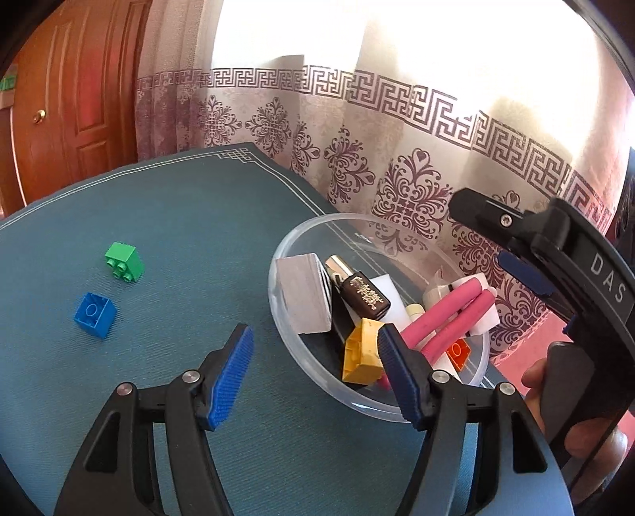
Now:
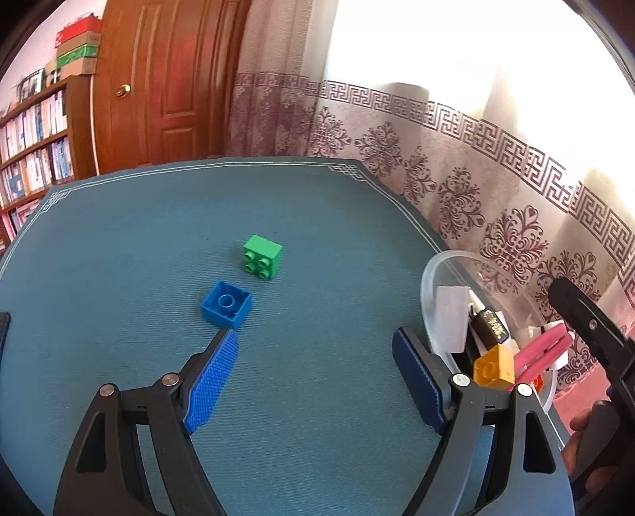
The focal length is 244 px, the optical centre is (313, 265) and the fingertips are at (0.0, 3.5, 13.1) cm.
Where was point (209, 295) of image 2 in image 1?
[79, 307]
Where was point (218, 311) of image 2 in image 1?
[85, 321]
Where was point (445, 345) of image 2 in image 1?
[293, 326]
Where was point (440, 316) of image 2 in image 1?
[286, 293]
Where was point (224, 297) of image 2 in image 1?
[90, 307]
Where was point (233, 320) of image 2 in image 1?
[94, 328]
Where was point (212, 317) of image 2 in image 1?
[82, 327]
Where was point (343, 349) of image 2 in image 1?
[197, 343]
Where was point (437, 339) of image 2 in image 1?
[282, 320]
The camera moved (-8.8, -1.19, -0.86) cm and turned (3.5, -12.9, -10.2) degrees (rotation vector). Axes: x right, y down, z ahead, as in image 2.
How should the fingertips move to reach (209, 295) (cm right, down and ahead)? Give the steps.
Match in image 1: (79, 307)
Lens distortion: too large to triangulate
Estimated depth ≈ 18.4 cm
Right of the camera ≈ -8.4 cm
Down from the camera ≈ 2.5 cm
From the fingertips = (right, down, depth) − fingertips = (-8.4, 2.5, 18.4) − (0.0, 3.5, 13.1) = (-8.4, -1.0, 5.3) cm
Is that point where the fingertips would close? no
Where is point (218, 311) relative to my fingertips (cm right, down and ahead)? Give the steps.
Match in image 1: (85, 321)
Lens distortion: too large to triangulate
Estimated depth ≈ 18.6 cm
Right of the camera ≈ -7.8 cm
Down from the camera ≈ 3.8 cm
From the fingertips = (right, down, depth) − fingertips = (-7.8, 3.8, 18.6) − (0.0, 3.5, 13.1) = (-7.8, 0.3, 5.5) cm
Is that point where the fingertips would close? no
